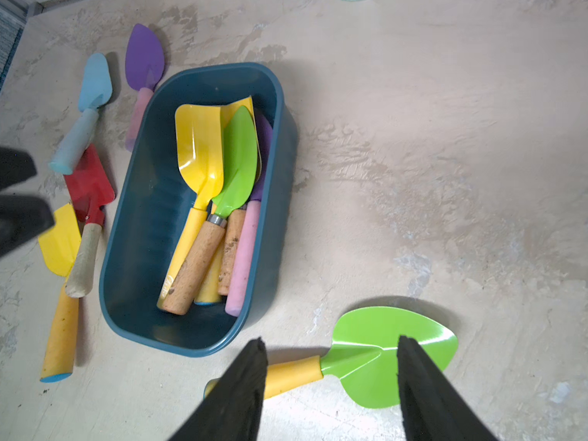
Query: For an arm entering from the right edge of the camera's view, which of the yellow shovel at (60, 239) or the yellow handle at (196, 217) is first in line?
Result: The yellow handle.
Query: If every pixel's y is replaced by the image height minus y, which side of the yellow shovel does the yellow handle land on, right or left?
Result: Right.
